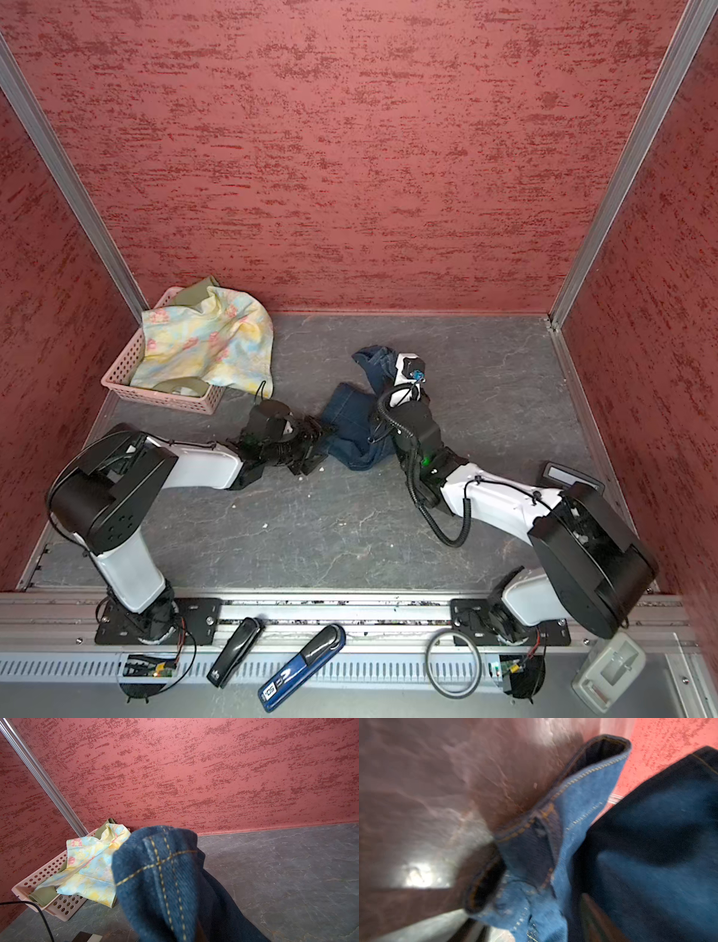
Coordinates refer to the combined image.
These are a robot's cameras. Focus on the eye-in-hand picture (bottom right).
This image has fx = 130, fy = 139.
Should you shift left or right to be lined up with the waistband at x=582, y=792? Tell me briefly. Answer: Right for the waistband at x=582, y=792.
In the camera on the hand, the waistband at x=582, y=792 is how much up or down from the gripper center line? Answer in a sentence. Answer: Jog 7 centimeters up.
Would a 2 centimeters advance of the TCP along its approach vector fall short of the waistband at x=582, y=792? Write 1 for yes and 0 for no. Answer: 1
